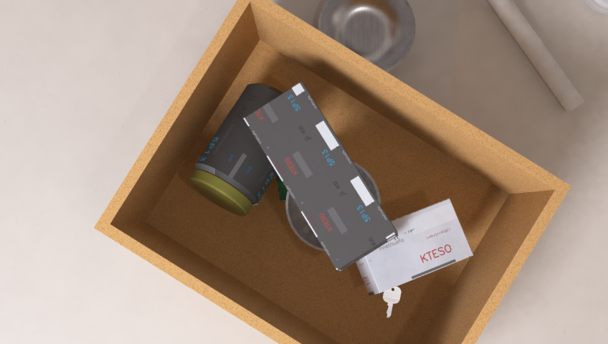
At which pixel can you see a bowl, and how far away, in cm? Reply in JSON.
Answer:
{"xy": [371, 29], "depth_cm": 119.5}

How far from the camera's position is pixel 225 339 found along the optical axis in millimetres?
1183

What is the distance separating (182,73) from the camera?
1197 mm

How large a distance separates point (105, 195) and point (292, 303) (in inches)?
10.91

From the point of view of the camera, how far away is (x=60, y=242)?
1188mm

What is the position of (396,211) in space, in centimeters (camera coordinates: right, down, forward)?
(11.8, 5.1, 118.7)

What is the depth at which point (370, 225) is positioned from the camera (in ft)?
3.199

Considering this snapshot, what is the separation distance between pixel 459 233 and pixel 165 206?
37.8 centimetres

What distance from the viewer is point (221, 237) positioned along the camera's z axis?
118.5 centimetres

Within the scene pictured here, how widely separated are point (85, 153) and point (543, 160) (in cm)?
58.7

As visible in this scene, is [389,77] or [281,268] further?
[281,268]

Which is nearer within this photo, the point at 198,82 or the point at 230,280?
the point at 198,82

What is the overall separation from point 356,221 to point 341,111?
0.825 feet

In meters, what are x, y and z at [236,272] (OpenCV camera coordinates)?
(-0.085, 0.128, 1.183)

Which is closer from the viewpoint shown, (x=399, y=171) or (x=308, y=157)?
(x=308, y=157)

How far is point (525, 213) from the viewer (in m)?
1.036

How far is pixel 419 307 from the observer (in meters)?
1.181

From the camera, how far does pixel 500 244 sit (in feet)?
3.494
